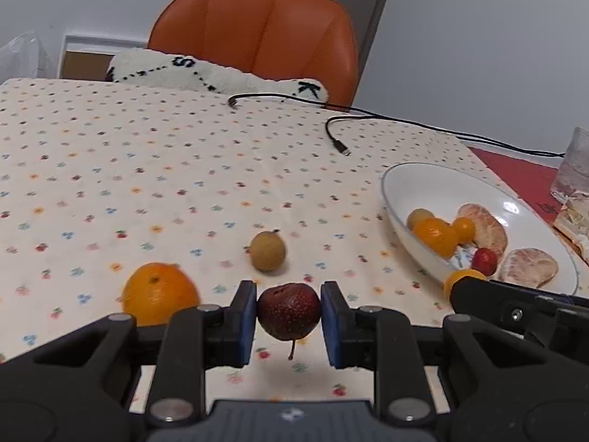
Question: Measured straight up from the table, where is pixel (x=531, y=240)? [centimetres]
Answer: Measured up from the table, pixel (x=531, y=240) is at 2 centimetres.

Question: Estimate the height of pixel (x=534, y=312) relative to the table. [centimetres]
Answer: Pixel (x=534, y=312) is 11 centimetres above the table.

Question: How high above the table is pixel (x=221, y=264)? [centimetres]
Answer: Relative to the table, the height of pixel (x=221, y=264) is 0 centimetres.

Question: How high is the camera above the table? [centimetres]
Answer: The lens's height over the table is 18 centimetres.

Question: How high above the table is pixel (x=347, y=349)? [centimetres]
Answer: Relative to the table, the height of pixel (x=347, y=349) is 9 centimetres.

